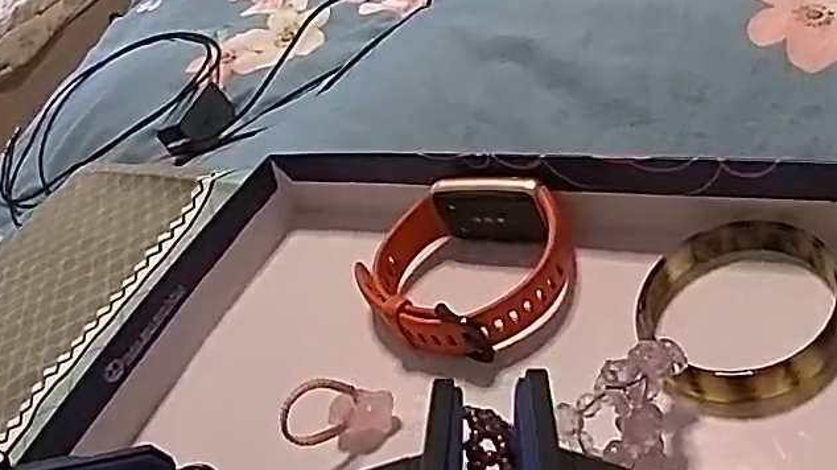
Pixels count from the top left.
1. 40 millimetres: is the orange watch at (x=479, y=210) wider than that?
yes
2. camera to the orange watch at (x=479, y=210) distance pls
10.9 inches
